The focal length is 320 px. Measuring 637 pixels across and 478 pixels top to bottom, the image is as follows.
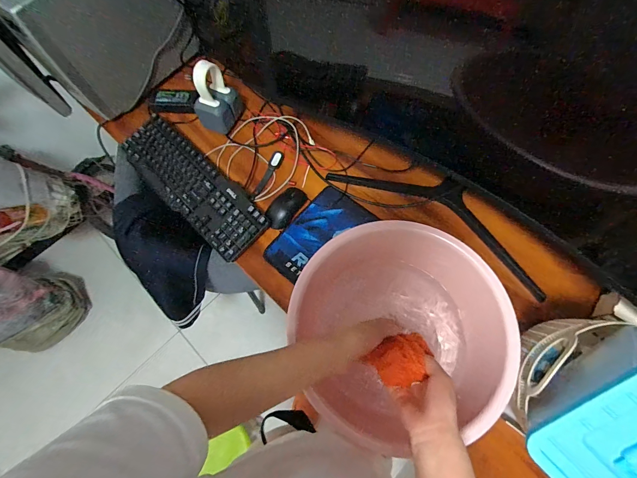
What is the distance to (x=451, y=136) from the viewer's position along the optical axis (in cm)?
74.7

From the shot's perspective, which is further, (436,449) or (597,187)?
(597,187)

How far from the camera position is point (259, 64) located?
0.867m

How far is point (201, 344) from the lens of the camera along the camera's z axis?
5.046 ft

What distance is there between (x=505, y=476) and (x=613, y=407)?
0.856 ft

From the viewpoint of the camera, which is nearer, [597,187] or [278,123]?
[597,187]

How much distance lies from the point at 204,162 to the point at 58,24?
39.4 centimetres

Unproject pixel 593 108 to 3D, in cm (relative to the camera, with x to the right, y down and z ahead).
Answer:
(49.0, -23.2, 57.3)

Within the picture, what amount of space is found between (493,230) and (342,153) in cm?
39.4

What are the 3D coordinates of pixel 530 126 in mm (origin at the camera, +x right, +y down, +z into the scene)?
(430, -227, 650)

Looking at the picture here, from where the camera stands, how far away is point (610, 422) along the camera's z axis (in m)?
0.381

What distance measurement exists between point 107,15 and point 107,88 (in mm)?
166

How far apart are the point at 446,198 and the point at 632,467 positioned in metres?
0.520

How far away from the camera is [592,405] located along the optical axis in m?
0.386

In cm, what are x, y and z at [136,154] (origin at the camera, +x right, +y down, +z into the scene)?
(-46.6, -21.6, 82.3)

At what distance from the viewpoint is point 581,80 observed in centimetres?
57.5

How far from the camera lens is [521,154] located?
0.668 meters

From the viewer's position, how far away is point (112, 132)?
92.7cm

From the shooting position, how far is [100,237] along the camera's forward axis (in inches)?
73.16

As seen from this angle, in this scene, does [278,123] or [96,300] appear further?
[96,300]

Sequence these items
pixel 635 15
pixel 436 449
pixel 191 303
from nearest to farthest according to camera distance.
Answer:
pixel 436 449
pixel 635 15
pixel 191 303

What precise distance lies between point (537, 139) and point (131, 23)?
3.352ft

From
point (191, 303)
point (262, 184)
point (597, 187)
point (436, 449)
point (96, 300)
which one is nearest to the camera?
point (436, 449)
